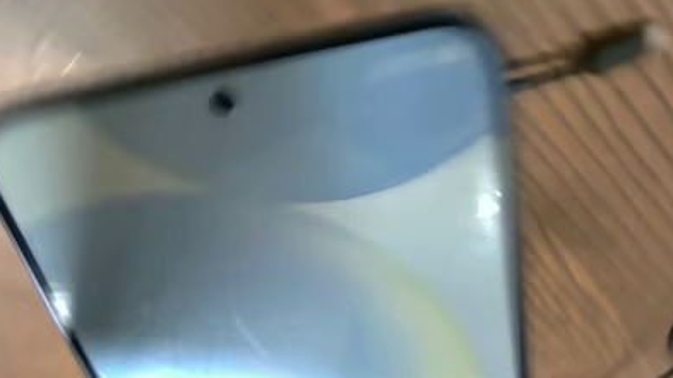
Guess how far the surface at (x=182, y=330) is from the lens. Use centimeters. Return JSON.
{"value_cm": 8.3}
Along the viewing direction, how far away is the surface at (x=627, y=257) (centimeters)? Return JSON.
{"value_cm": 29.1}
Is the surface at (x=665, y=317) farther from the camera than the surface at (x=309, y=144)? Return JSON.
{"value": true}
